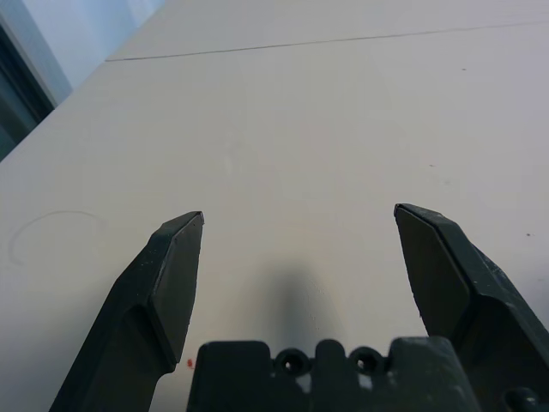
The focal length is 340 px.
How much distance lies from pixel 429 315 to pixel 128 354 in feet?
0.268

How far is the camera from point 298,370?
0.202 feet

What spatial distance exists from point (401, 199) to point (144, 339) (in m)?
0.185

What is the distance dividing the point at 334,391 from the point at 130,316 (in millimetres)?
48

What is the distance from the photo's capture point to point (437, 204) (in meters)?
0.217

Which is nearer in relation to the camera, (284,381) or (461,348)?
(284,381)

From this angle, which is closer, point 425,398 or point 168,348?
point 425,398

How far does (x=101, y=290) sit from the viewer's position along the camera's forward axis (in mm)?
199

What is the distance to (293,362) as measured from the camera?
0.208 ft

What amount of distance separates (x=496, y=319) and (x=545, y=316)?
0.118 meters

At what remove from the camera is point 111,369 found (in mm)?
69

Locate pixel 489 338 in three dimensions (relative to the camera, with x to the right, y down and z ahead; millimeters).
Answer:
(49, 30, 77)

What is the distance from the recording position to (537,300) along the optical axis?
0.544 ft

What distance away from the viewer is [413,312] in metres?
0.167

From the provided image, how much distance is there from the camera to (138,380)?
7.9cm

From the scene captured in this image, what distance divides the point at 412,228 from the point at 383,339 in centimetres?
7.2

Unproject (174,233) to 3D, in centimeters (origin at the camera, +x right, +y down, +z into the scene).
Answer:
(-2.9, 0.8, 10.0)

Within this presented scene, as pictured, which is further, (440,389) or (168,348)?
(168,348)

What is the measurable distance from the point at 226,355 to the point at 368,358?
2.7 centimetres

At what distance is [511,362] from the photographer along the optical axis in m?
0.070

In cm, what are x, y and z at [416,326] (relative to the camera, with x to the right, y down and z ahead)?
(6.8, 5.6, 16.0)
